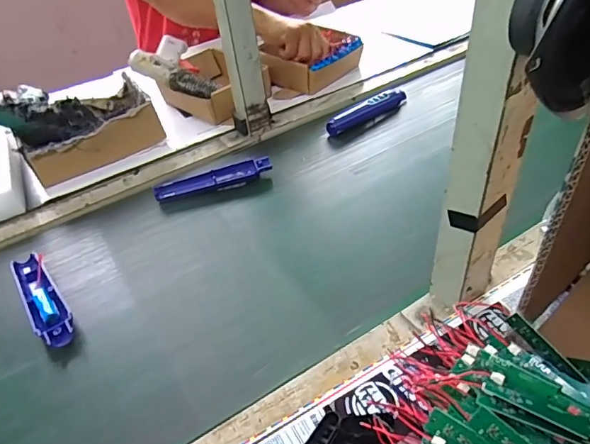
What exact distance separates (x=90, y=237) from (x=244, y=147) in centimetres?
28.2

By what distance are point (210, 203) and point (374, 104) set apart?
0.340 m

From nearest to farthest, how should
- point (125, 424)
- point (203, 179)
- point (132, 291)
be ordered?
point (125, 424) → point (132, 291) → point (203, 179)

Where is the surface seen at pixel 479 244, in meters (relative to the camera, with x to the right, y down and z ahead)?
(0.165, 0.020, 0.418)

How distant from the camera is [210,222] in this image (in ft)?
2.128

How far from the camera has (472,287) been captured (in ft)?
1.534

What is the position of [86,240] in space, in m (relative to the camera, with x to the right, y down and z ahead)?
(-0.282, 0.026, 0.638)

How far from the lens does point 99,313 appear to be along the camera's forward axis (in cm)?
53.7

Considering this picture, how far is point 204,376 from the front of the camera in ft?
1.541

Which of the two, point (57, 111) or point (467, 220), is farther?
point (57, 111)

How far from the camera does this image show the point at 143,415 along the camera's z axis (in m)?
0.450

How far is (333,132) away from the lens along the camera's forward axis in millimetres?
776

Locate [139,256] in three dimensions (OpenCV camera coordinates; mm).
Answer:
(-200, 45, 606)

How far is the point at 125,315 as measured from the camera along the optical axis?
1.740 feet

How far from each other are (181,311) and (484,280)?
0.328 m

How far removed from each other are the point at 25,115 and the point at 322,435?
2.123 feet

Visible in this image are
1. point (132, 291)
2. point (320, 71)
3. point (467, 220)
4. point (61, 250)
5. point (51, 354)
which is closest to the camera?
point (467, 220)

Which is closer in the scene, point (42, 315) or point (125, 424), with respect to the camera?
point (125, 424)

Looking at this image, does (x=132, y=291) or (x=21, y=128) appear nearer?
(x=132, y=291)

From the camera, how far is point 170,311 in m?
0.532

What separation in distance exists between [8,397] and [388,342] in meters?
0.388

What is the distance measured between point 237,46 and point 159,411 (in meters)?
0.506

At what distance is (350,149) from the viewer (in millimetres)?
777
